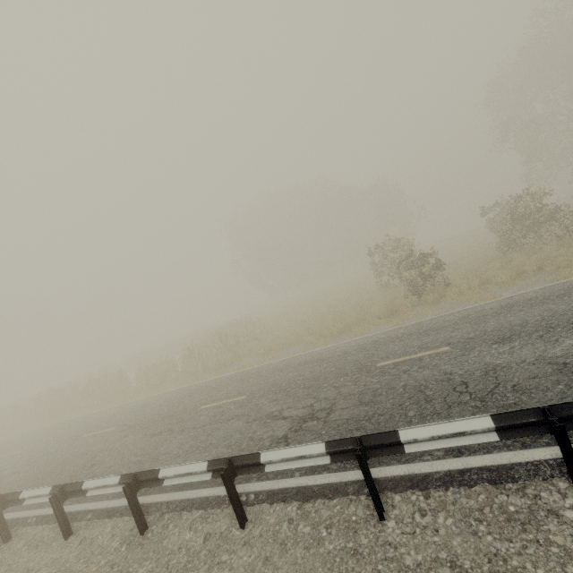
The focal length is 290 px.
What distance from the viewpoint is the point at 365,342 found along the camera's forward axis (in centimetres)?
999

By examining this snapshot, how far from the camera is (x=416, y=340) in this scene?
26.9ft

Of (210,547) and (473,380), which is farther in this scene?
(473,380)

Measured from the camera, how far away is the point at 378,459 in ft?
14.0

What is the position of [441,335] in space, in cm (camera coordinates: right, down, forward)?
(428, 135, 790)

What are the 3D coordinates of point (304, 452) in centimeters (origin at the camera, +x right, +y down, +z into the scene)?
(25, 231, 398)

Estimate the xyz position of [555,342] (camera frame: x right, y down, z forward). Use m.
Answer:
(5.10, 1.06, 5.43)

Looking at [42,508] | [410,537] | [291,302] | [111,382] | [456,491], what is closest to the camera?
[410,537]

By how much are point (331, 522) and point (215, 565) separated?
1621 millimetres

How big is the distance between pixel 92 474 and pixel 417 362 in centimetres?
875

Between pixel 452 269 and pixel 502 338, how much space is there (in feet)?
45.8

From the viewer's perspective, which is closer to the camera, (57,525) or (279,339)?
(57,525)

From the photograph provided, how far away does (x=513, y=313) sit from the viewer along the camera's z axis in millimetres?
7543

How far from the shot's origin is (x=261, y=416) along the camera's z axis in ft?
23.0

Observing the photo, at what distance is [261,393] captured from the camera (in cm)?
858

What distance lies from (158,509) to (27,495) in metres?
3.35

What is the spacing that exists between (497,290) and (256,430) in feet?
34.4

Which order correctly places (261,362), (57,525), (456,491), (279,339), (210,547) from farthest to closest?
(279,339) → (261,362) → (57,525) → (210,547) → (456,491)

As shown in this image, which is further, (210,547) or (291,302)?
(291,302)

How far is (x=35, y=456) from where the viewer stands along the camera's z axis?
1105 cm

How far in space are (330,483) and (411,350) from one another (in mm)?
4496

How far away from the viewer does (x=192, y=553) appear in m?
4.05
